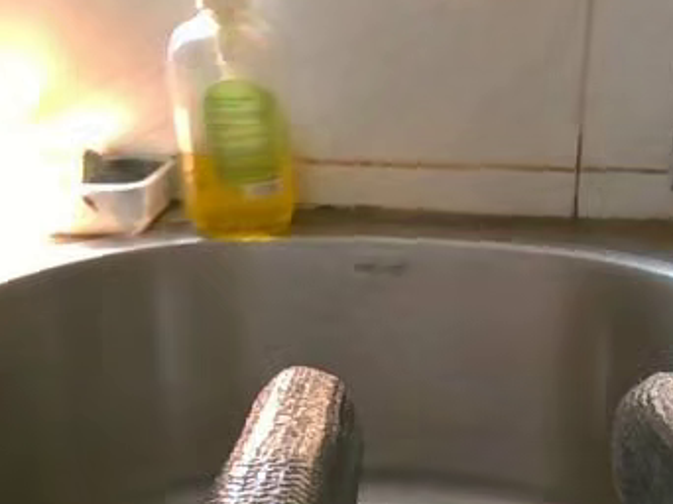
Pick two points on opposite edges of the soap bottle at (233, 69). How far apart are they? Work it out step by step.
Physical span ≈ 6.3 cm
Opposite edges: (169, 78), (272, 65)
Span in pixels = √((272 − 169)² + (78 − 65)²) = 104 px
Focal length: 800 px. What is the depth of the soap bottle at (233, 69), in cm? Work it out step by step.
Depth = focal length × physical span ÷ span in pixels = 800 × 6.3 ÷ 104 = 48.5 cm
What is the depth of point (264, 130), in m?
0.466
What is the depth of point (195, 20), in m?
0.457
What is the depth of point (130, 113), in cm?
53.8
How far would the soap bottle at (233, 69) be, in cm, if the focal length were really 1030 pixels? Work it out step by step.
Depth = focal length × physical span ÷ span in pixels = 1030 × 6.3 ÷ 104 = 62.4 cm
